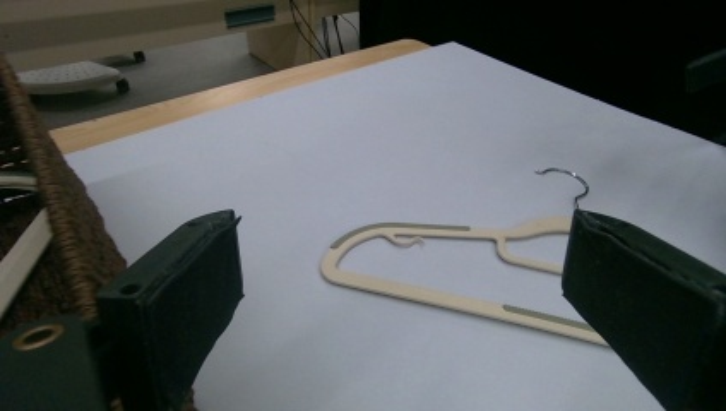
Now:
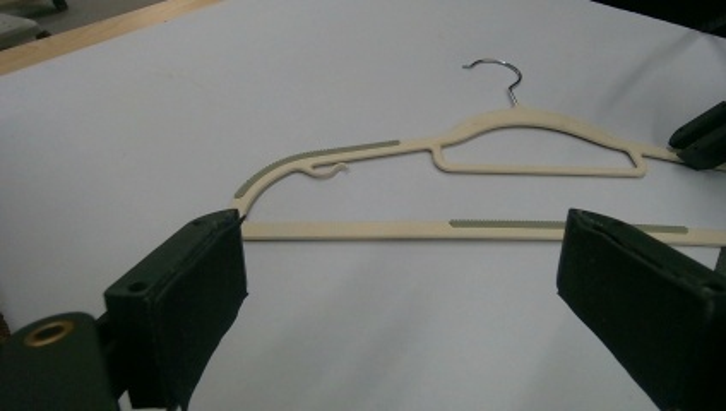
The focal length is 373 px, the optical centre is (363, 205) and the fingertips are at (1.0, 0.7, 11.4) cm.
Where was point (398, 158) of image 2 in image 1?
[466, 242]
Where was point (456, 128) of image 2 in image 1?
[521, 225]
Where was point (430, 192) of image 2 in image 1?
[491, 278]
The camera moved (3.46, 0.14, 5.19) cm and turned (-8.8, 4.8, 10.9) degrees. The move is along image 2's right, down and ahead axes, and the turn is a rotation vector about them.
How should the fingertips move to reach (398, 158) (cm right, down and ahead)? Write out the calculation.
Match in image 1: (466, 242)
Lens distortion: small
With the camera's turn undone = (466, 242) rotated by (8.8, -4.8, -10.9) degrees = (433, 168)
Disparity in x = 433 - 398 = 35 px
Pixels from centre = 433 - 363 = 70 px
Depth = (focal length * move right - pixels from centre * move ahead) / disparity = (373 * 3.46 - 70 * 5.19) / 35 = (1290.58 - 363.3) / 35 = 927.28 / 35 = 26.5 cm
Right of the camera = (x - centre x) * depth / focal length = (398 - 363) * 26.5 / 373 = 2.5 cm
Down from the camera = (y - centre y) * depth / focal length = (158 - 205) * 26.5 / 373 = -3.3 cm
Offset = (right, down, depth) - fingertips = (2.5, -3.3, 26.5) - (1.0, 0.7, 11.4) = (1.5, -4.0, 15.1) cm
Between the fingers? no
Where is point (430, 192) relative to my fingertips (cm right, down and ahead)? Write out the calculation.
Match in image 1: (491, 278)
Lens distortion: small
With the camera's turn undone = (491, 278) rotated by (8.8, -4.8, -10.9) degrees = (461, 198)
Disparity in x = 461 - 430 = 31 px
Pixels from centre = 461 - 363 = 98 px
Depth = (focal length * move right - pixels from centre * move ahead) / disparity = (373 * 3.46 - 98 * 5.19) / 31 = (1290.58 - 508.62) / 31 = 781.96 / 31 = 25.2 cm
Right of the camera = (x - centre x) * depth / focal length = (430 - 363) * 25.2 / 373 = 4.5 cm
Down from the camera = (y - centre y) * depth / focal length = (192 - 205) * 25.2 / 373 = -0.9 cm
Offset = (right, down, depth) - fingertips = (4.5, -0.9, 25.2) - (1.0, 0.7, 11.4) = (3.5, -1.6, 13.8) cm
Between the fingers? no
